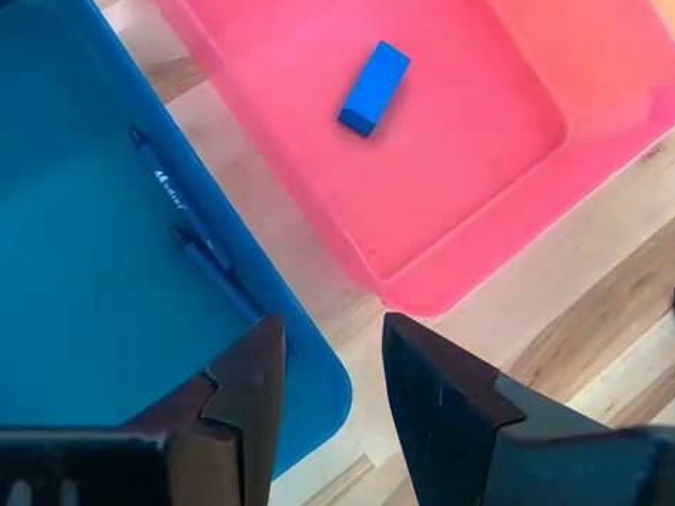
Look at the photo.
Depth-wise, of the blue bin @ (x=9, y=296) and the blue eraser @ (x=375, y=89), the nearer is the blue bin.
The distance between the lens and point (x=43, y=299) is 21.2 cm.
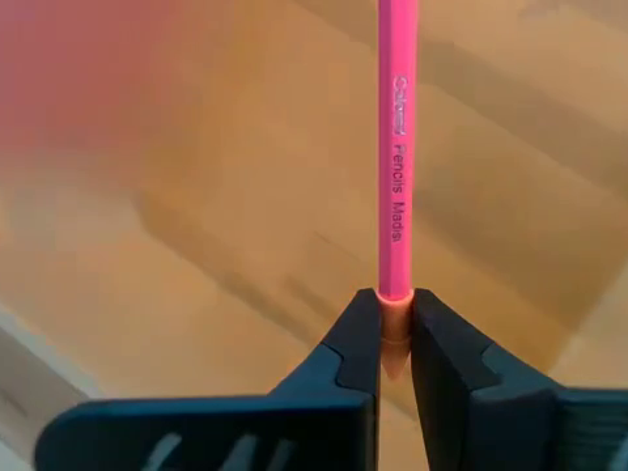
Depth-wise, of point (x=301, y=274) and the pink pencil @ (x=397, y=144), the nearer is the pink pencil @ (x=397, y=144).
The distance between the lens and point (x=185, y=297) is 17.5 cm.
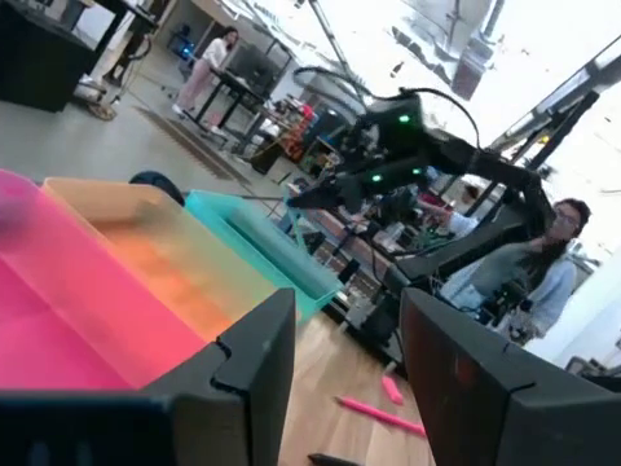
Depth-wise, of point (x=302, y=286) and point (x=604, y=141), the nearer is point (x=302, y=286).
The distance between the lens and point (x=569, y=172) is 460.3 cm.
